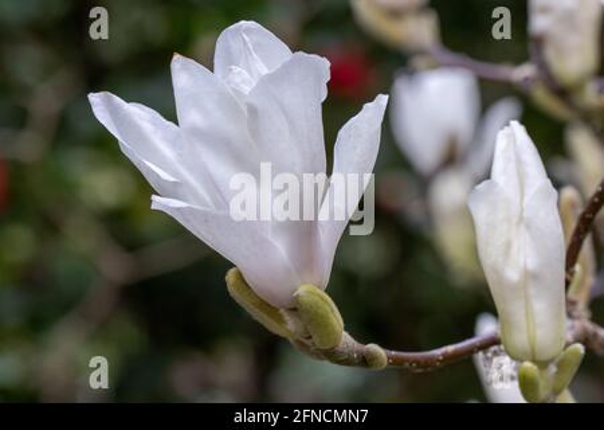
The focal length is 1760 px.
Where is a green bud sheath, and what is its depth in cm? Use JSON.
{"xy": [257, 304], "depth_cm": 45.7}
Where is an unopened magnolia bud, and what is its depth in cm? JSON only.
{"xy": [522, 247], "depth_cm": 46.4}
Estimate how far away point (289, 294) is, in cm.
45.5
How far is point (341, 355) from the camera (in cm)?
45.5
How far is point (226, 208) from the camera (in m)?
0.447
